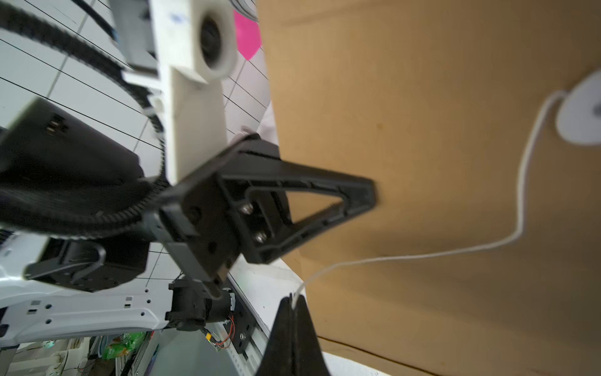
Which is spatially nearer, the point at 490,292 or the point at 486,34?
the point at 486,34

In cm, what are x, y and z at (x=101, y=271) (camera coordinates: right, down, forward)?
(-16.8, 6.9, 18.5)

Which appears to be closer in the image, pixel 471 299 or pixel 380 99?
pixel 380 99

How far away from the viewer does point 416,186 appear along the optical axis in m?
0.10

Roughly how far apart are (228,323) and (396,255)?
0.47 metres

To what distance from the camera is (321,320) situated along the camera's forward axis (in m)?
0.19

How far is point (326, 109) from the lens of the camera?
0.318 ft

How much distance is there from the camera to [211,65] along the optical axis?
9.8 centimetres

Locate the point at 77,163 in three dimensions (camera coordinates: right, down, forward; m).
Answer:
(-0.129, -0.014, 0.126)

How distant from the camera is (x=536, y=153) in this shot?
0.07 metres

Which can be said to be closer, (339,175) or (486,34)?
(486,34)

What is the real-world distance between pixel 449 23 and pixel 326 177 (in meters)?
0.07

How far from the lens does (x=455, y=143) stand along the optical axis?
0.08 m

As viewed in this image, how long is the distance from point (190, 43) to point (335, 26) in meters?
0.06

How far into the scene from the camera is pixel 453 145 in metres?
0.08

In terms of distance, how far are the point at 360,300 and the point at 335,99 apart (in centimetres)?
13.9

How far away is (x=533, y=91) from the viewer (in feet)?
0.22

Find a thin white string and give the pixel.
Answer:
(441, 254)
